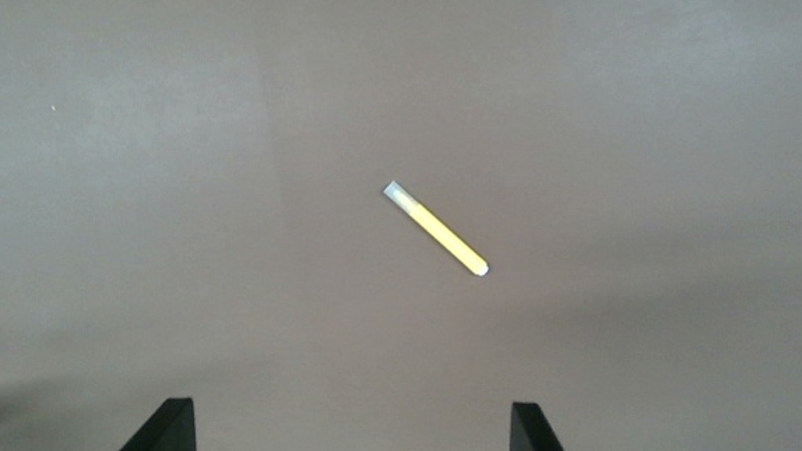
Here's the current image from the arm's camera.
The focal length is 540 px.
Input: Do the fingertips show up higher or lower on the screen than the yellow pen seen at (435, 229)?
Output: In the picture, the fingertips appear lower than the yellow pen seen at (435, 229).
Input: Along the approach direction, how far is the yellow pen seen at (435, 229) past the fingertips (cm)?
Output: 38.3 centimeters forward.
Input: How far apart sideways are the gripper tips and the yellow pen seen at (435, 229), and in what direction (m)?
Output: 0.057 meters to the right, more or less.
